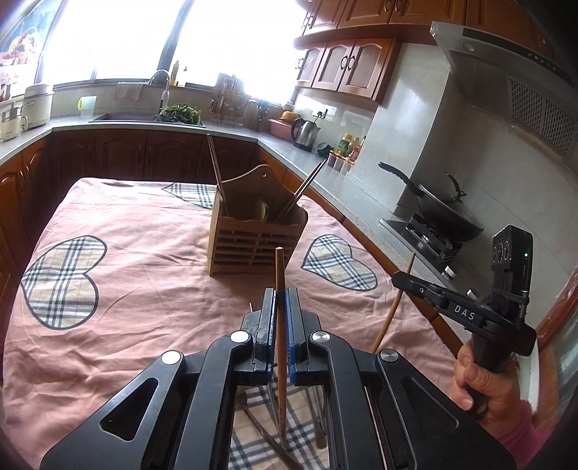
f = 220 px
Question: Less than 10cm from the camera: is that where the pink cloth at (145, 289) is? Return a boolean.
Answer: False

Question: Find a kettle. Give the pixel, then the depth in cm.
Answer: (305, 133), 150.4cm

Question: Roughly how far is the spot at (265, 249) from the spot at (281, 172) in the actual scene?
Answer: Around 81.7cm

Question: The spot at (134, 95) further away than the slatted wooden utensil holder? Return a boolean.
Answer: True

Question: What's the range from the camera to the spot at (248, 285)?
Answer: Around 37.8cm

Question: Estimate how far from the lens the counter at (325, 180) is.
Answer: Around 94.2cm

